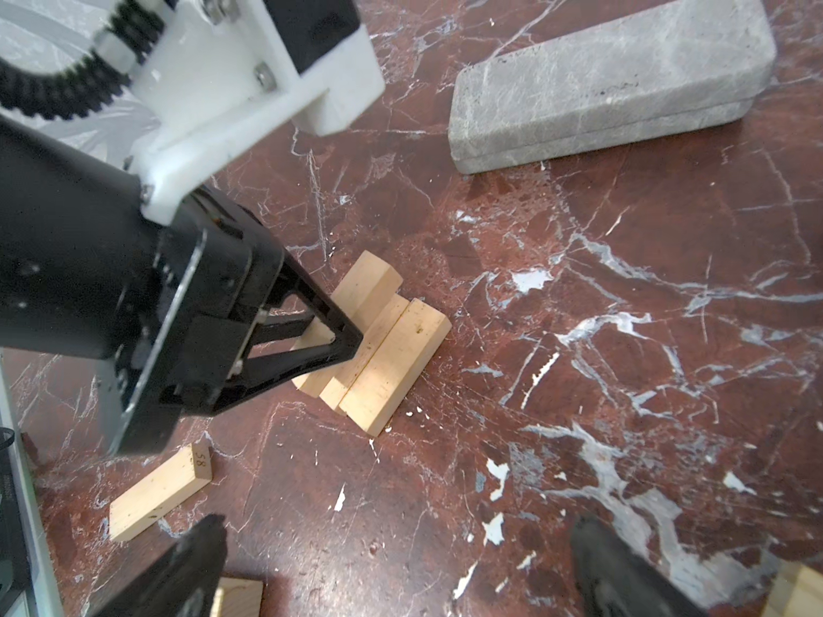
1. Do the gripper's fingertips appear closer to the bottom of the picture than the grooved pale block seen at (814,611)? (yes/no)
No
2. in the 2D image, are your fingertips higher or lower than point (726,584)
Higher
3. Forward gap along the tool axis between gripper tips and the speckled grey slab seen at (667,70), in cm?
16.0 centimeters
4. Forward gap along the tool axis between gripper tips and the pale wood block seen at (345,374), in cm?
12.0 centimeters
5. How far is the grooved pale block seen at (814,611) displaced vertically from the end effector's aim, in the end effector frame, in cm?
3.6 centimeters down
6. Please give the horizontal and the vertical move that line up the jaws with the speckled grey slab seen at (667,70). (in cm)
14.5 centimeters right and 11.3 centimeters up
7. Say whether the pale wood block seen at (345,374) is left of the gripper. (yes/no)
Yes
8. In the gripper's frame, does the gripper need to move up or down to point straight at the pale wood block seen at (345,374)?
Down
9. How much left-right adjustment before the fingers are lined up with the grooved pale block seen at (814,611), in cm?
13.0 centimeters right
